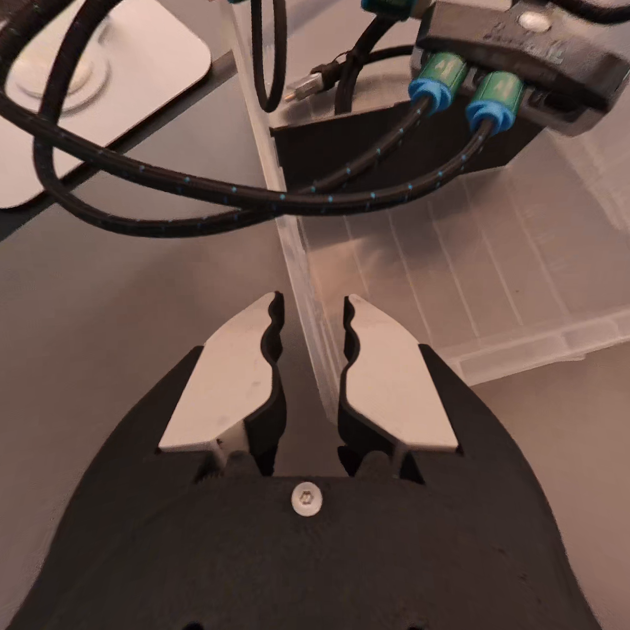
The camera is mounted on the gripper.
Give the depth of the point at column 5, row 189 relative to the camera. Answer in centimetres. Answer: 20.6 centimetres
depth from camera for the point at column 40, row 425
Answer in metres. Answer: 0.176 metres
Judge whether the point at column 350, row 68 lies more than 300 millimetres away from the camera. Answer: nope
